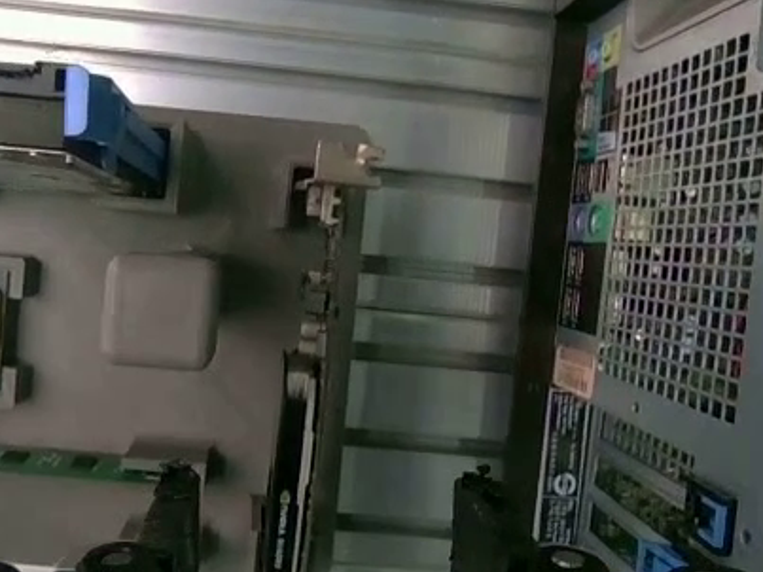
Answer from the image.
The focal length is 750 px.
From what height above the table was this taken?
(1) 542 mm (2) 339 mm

(2) 339 mm

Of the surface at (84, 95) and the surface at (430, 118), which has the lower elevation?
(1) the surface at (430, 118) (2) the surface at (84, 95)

(1) the surface at (430, 118)

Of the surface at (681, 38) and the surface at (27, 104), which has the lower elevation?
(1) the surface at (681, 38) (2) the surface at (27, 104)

(1) the surface at (681, 38)

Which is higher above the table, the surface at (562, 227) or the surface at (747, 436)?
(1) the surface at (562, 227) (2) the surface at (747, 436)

(2) the surface at (747, 436)

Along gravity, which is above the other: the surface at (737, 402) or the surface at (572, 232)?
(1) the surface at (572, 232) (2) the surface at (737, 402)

(2) the surface at (737, 402)

